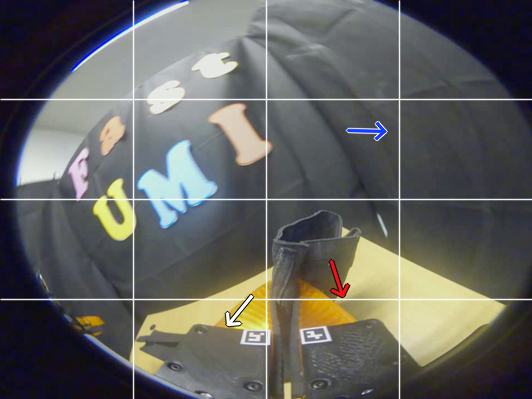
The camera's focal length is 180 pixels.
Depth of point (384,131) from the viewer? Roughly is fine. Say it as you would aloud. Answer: Forty centimetres
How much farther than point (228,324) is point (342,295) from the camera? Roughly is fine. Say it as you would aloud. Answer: Twenty-five centimetres
